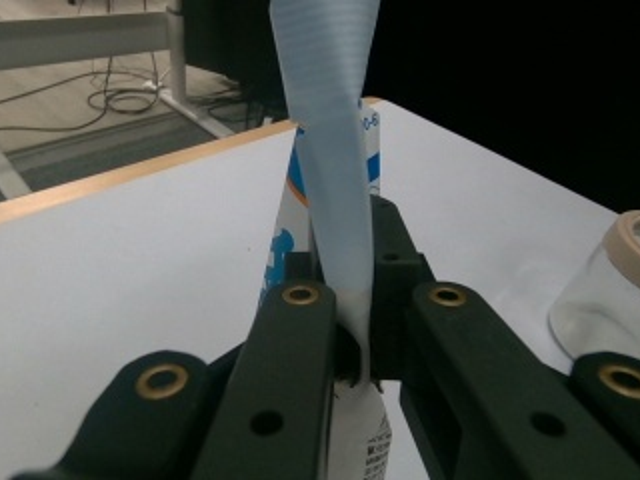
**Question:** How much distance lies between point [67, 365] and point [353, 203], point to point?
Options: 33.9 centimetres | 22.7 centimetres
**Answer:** 22.7 centimetres

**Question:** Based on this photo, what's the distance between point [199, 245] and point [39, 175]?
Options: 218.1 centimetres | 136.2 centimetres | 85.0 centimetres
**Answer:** 136.2 centimetres

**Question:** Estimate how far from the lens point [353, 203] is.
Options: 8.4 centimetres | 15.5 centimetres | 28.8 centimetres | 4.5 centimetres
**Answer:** 8.4 centimetres

